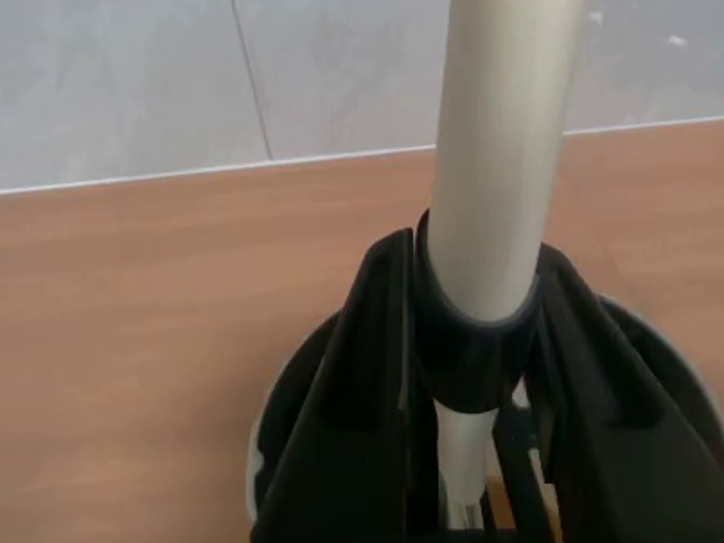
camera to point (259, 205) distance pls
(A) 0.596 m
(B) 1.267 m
A
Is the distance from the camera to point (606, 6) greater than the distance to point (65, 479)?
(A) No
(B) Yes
B
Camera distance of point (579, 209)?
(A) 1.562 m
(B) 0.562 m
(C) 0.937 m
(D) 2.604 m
B
